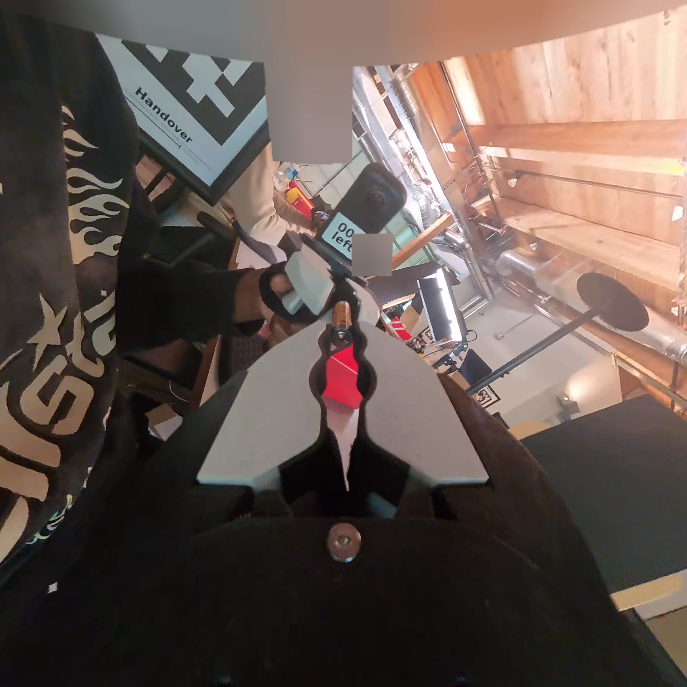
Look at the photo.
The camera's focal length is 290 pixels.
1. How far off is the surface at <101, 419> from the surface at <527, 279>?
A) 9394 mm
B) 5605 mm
B
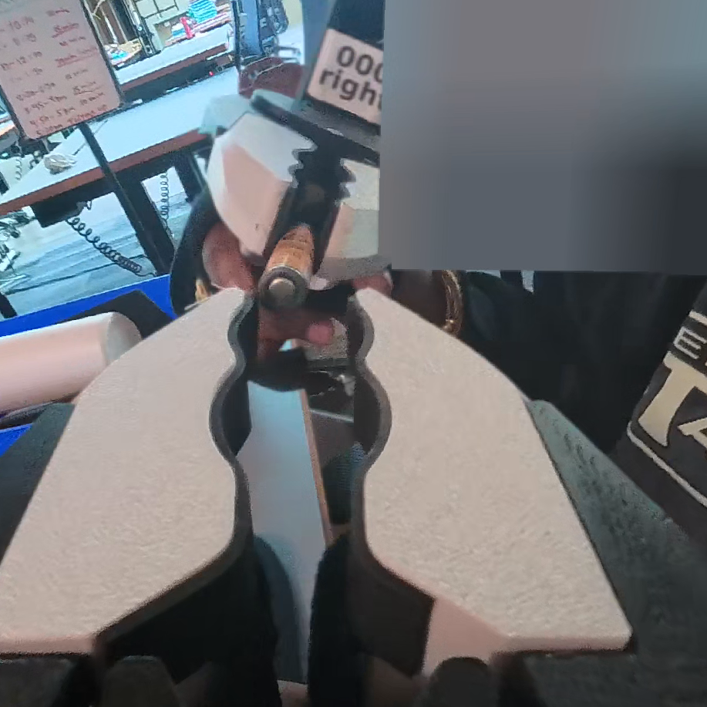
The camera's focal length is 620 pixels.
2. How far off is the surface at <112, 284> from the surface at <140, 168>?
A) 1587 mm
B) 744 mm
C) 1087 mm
A
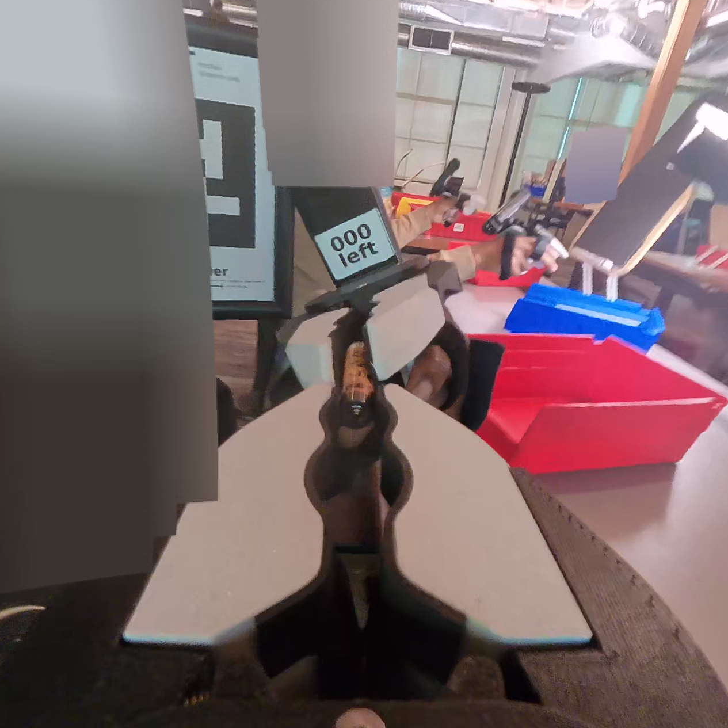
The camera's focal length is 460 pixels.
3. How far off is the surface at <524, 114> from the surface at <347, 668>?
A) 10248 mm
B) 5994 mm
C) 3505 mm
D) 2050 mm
B
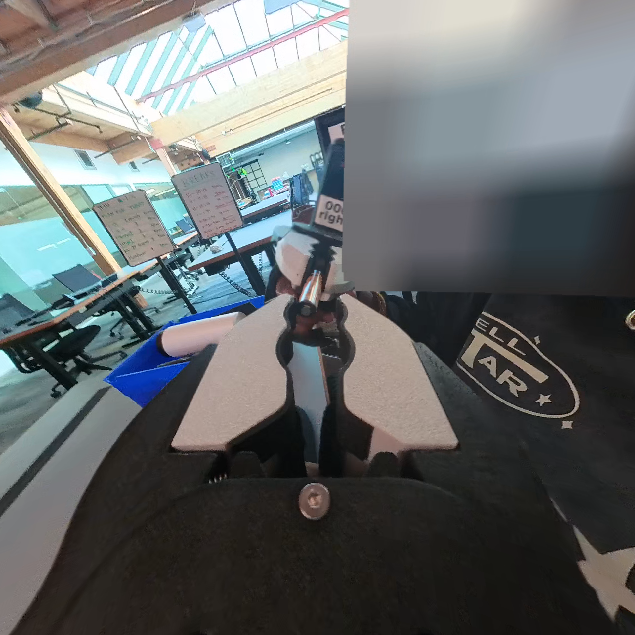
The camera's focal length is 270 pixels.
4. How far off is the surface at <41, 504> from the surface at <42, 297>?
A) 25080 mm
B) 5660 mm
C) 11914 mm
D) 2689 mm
B
